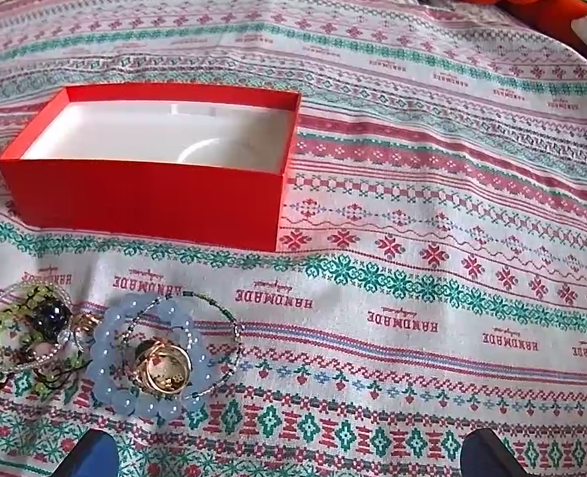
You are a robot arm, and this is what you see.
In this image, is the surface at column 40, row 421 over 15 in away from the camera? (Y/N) N
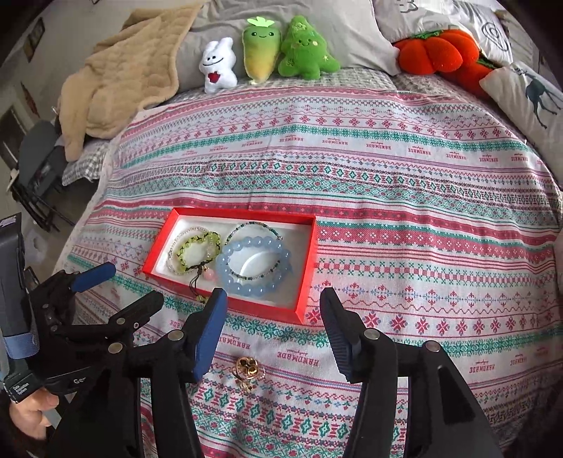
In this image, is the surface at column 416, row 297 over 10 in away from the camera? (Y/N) N
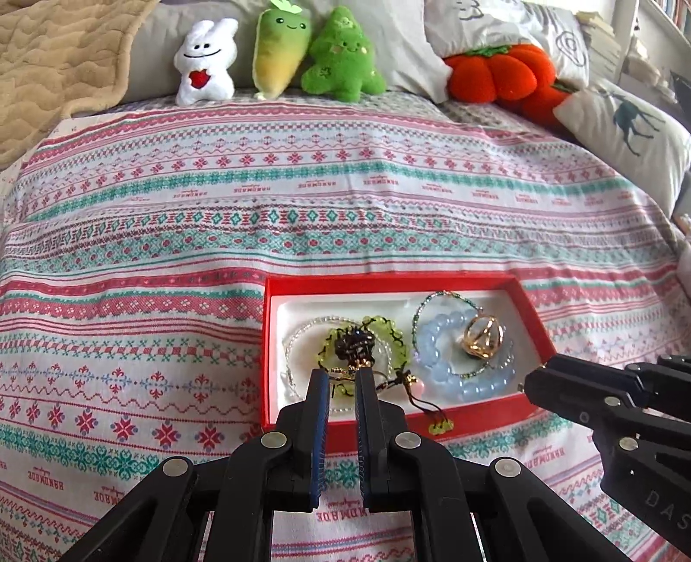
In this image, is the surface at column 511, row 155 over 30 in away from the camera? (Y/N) N
